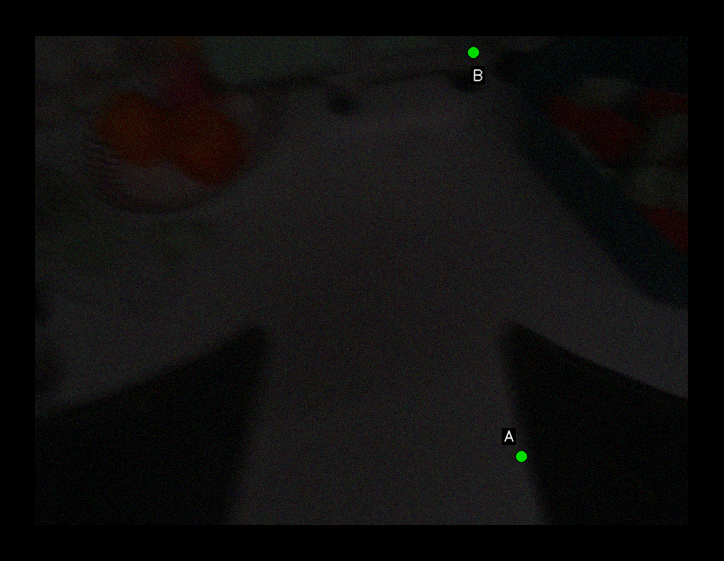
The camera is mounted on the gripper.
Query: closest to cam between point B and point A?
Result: Point A.
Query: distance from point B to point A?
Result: 0.363 meters.
